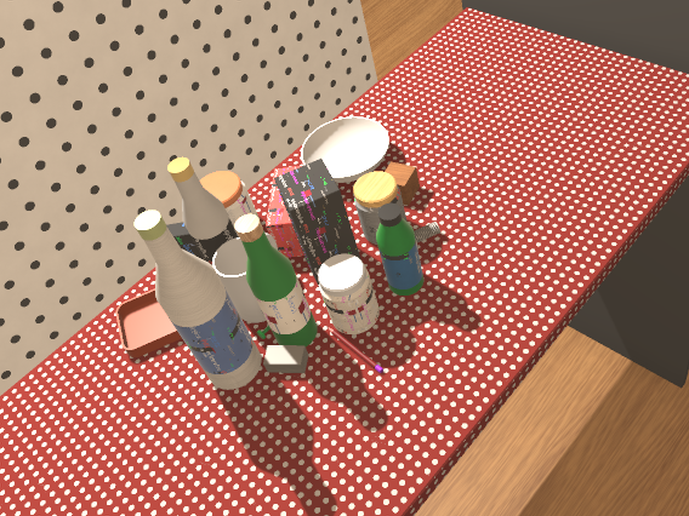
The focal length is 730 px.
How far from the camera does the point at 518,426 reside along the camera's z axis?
1.891 metres

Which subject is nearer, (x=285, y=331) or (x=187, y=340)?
(x=187, y=340)

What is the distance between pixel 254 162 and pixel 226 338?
2.840 feet

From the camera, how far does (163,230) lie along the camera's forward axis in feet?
2.652

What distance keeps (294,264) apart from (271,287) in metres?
0.209

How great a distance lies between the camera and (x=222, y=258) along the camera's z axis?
3.407 feet

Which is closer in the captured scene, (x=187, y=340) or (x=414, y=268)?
(x=187, y=340)

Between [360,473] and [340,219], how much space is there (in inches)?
12.76

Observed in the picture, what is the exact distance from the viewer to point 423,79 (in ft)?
4.429

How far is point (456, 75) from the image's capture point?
4.386 ft

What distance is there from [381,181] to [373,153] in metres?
0.191

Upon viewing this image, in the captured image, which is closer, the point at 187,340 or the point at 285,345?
the point at 187,340

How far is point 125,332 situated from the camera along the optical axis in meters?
1.105

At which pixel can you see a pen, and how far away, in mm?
(356, 350), 994 mm

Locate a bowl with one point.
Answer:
(347, 147)

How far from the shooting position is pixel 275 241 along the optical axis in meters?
1.108

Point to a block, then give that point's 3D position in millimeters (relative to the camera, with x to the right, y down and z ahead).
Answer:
(285, 359), at (-78, 134, 990)

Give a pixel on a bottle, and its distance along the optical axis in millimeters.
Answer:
(201, 211), 1005 millimeters

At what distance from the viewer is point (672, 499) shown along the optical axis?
170.0 cm

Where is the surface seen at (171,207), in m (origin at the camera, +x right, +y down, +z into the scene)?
(-0.377, -0.110, 1.611)

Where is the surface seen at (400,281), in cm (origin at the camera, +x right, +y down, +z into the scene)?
(7.8, 3.3, 101.8)
